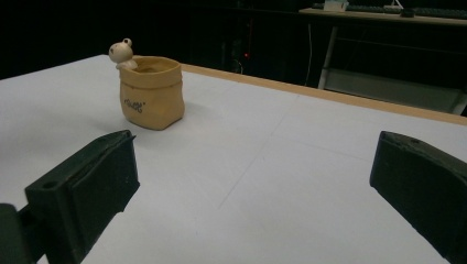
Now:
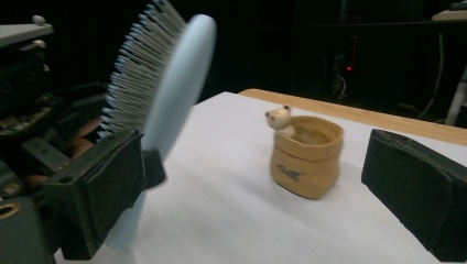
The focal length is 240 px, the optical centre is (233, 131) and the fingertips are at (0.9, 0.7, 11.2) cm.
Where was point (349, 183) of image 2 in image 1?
[195, 117]
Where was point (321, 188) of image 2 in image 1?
[162, 117]
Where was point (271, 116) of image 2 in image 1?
[111, 48]
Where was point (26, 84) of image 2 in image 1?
out of view
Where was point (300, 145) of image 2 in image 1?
[136, 74]
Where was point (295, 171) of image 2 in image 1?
[138, 102]
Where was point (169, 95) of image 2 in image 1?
out of view
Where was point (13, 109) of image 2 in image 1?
out of view
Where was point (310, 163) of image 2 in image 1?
[147, 91]
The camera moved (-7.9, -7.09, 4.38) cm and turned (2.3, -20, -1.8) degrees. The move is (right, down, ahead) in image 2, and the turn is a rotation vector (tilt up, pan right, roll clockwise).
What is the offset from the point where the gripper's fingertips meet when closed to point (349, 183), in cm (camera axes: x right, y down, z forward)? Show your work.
Same point in image 1: (195, 117)
Lens distortion: small
Corrected for the turn = (195, 117) rotated by (-2.3, 20, 1.8) degrees = (280, 127)
Parallax in x = 280 - 349 = -69 px
Pixels from centre = 280 - 233 = 47 px
Depth = (focal length * move right - pixels from centre * move ahead) / parallax = (240 * (-7.9) - 47 * 4.38) / (-69) = (-1896 - 205.86) / (-69) = -2101.86 / (-69) = 30.5 cm
Right of the camera: about 15.0 cm
Down from the camera: about 6.6 cm
Offset = (right, down, depth) - fingertips = (15.0, 6.6, 30.5) - (0.9, 0.7, 11.2) = (14.1, 5.9, 19.3) cm
Would the fingertips close on that exact spot? no
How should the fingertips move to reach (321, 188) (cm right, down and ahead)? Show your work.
Same point in image 1: (162, 117)
Lens distortion: small
Corrected for the turn = (162, 117) rotated by (-2.3, 20, 1.8) degrees = (248, 126)
Parallax in x = 248 - 321 = -73 px
Pixels from centre = 248 - 233 = 15 px
Depth = (focal length * move right - pixels from centre * move ahead) / parallax = (240 * (-7.9) - 15 * 4.38) / (-73) = (-1896 - 65.7) / (-73) = -1961.7 / (-73) = 26.9 cm
Right of the camera = (x - centre x) * depth / focal length = (321 - 233) * 26.9 / 240 = 9.9 cm
Down from the camera = (y - centre y) * depth / focal length = (188 - 131) * 26.9 / 240 = 6.4 cm
Offset = (right, down, depth) - fingertips = (9.9, 6.4, 26.9) - (0.9, 0.7, 11.2) = (9.0, 5.7, 15.7) cm
Would the fingertips close on that exact spot? no
